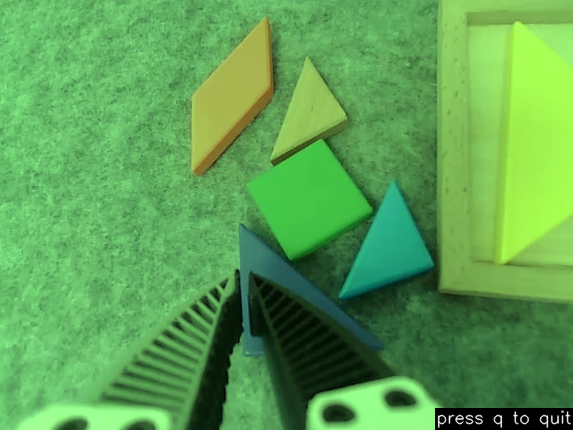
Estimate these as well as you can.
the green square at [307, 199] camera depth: 6 inches
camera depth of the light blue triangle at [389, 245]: 5 inches
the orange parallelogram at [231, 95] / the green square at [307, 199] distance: 2 inches
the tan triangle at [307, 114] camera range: 6 inches
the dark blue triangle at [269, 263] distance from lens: 6 inches
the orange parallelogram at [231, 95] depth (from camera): 7 inches
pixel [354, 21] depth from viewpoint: 7 inches
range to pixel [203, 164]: 6 inches
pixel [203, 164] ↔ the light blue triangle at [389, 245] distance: 3 inches
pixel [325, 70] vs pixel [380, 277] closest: pixel [380, 277]
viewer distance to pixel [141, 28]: 8 inches
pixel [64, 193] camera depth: 7 inches
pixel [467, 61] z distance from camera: 6 inches
